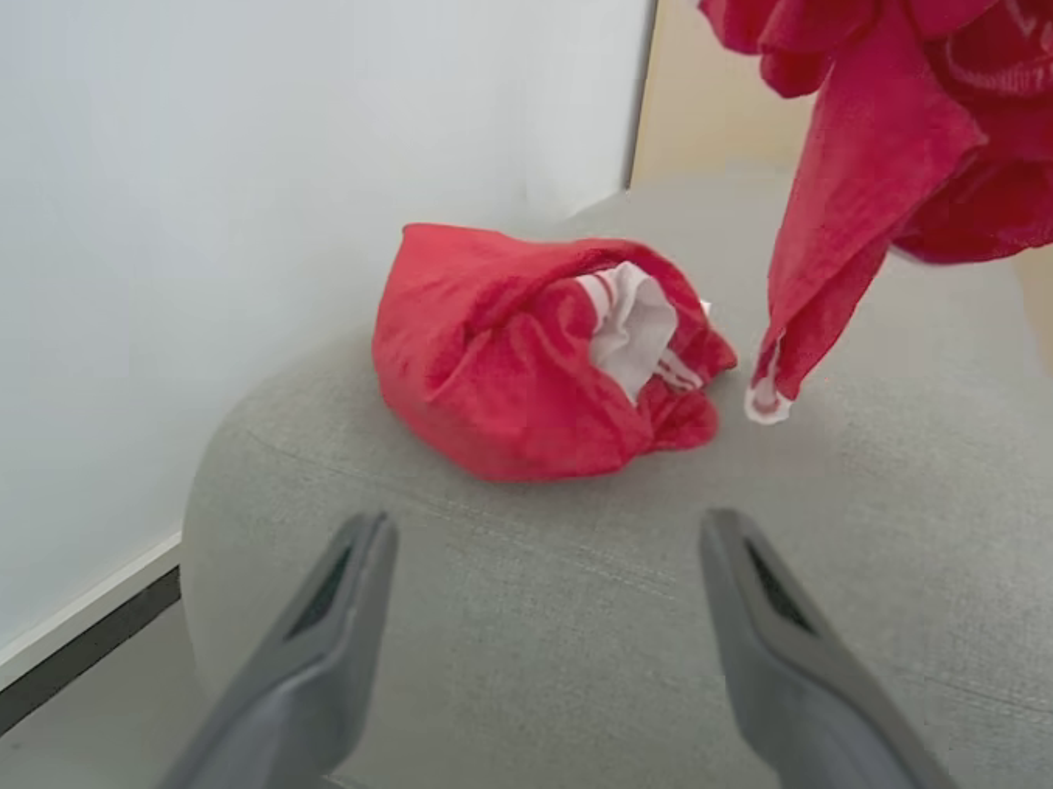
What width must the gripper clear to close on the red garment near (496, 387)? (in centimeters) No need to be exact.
around 12 cm

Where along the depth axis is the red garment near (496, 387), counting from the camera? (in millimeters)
around 369 mm

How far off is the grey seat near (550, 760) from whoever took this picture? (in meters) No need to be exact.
around 0.40 m

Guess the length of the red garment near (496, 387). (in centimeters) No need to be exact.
around 20 cm

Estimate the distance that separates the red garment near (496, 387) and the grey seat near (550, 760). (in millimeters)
around 197 mm

